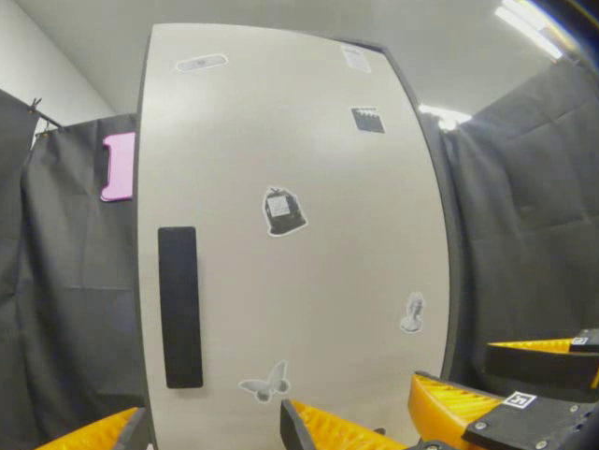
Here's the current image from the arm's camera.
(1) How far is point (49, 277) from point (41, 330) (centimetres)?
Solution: 13.2 cm.
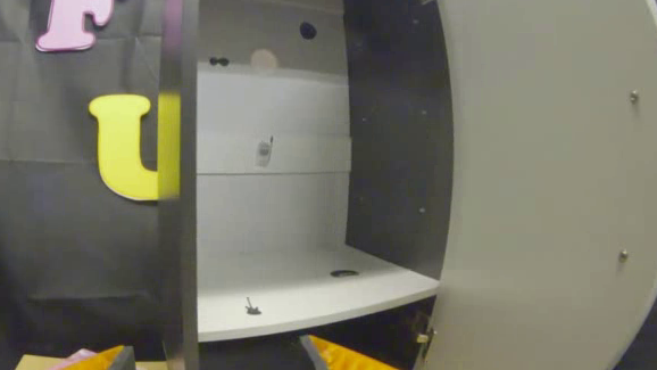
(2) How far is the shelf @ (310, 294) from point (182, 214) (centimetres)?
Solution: 12.7 cm.
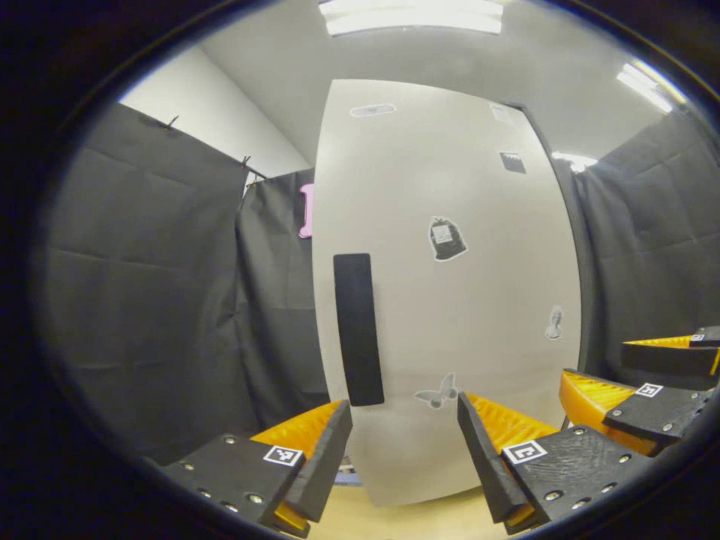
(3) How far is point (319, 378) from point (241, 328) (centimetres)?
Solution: 25.2 cm.
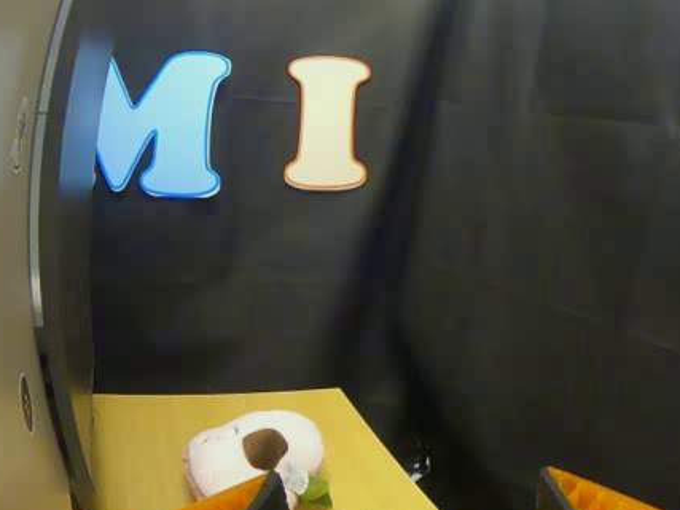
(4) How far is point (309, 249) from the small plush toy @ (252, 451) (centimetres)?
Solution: 44.5 cm.
